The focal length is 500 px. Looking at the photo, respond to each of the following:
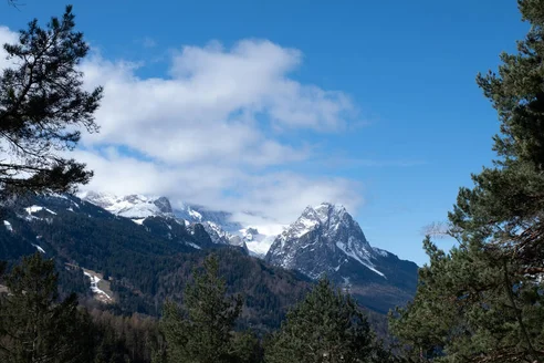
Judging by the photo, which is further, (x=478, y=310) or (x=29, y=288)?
(x=29, y=288)

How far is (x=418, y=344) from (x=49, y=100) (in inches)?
556

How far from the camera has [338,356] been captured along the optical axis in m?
21.7

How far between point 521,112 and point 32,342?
778 inches

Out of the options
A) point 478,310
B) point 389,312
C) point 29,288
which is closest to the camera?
point 478,310

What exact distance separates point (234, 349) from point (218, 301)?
301cm

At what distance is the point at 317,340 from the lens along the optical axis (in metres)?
21.5

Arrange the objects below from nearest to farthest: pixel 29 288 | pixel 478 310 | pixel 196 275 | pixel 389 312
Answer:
pixel 478 310, pixel 389 312, pixel 29 288, pixel 196 275

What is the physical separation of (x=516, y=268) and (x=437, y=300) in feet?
5.69

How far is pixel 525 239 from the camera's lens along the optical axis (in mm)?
9008

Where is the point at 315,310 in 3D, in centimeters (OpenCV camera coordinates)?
(190, 560, 2157)

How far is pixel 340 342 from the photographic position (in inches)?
836

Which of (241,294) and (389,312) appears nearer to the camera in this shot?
(389,312)

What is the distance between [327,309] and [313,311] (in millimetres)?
669

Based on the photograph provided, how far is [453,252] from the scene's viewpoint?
9858 mm

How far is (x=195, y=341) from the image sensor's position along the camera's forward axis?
82.6 ft

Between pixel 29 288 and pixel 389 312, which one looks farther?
pixel 29 288

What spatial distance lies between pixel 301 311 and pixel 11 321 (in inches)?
479

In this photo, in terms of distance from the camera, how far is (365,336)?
2195cm

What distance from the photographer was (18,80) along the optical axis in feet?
29.6

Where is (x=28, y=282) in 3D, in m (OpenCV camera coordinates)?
(-10.20, 4.23, 20.92)

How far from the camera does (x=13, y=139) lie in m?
9.36

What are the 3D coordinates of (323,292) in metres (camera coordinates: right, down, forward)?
(2.27, 4.89, 21.83)
